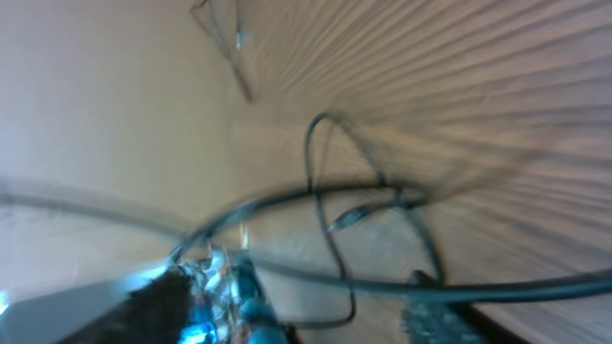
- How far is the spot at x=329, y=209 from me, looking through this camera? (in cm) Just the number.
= 30.5
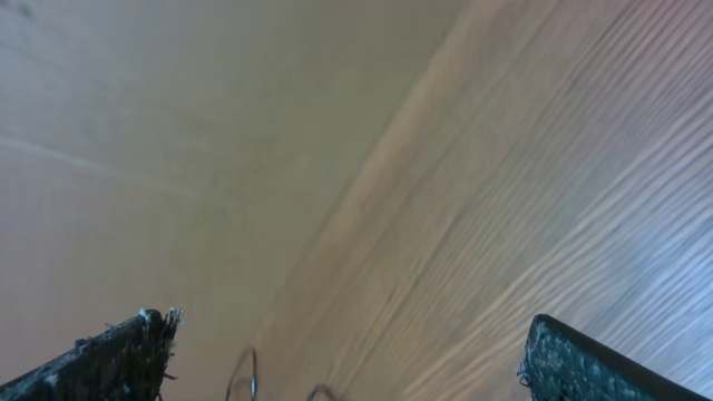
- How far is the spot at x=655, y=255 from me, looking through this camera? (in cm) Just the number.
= 29.1
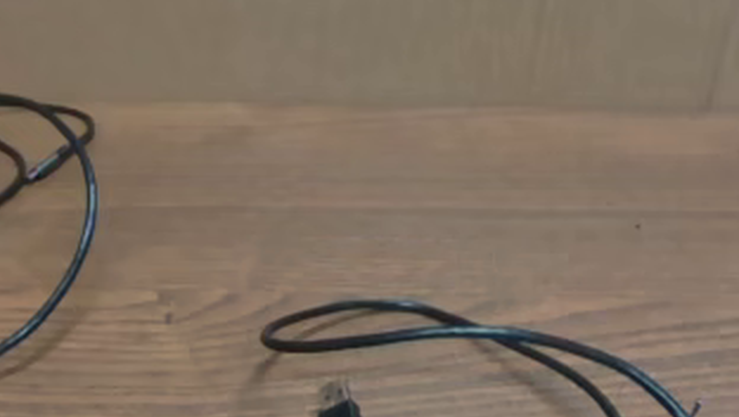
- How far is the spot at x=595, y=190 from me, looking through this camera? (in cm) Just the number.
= 51.8
